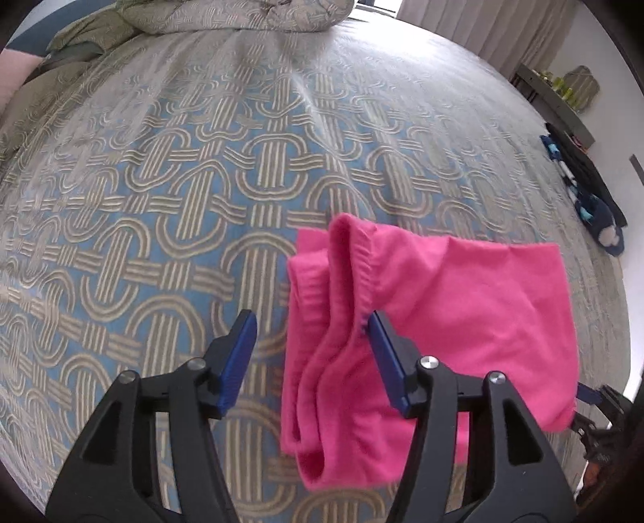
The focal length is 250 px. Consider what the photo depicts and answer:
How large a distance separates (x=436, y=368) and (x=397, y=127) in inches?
11.04

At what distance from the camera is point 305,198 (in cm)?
19.8

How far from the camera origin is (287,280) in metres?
0.165

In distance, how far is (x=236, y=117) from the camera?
0.236 meters

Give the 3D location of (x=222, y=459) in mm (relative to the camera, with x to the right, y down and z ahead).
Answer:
(-57, 127, 108)

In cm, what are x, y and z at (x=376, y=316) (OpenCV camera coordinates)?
(2.9, 2.7, 10.9)

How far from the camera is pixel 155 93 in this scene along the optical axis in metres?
0.253

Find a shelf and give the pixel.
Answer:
(562,104)

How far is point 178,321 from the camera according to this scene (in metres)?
0.143

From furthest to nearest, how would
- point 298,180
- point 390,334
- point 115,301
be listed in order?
point 298,180, point 115,301, point 390,334

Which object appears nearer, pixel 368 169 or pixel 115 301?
pixel 115 301

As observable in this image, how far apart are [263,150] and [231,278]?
12.9cm

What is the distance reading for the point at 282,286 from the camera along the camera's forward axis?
0.536 feet

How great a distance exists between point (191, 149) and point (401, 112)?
0.883 feet

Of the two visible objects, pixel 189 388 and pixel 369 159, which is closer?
pixel 189 388

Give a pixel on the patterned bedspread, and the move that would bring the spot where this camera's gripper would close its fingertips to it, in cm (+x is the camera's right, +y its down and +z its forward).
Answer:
[161,200], offset (-13.0, -8.3, 5.0)

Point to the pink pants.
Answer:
(443,313)

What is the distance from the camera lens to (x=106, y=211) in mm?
168

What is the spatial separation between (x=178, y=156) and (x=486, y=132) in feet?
1.567

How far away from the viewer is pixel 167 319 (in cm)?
14.2
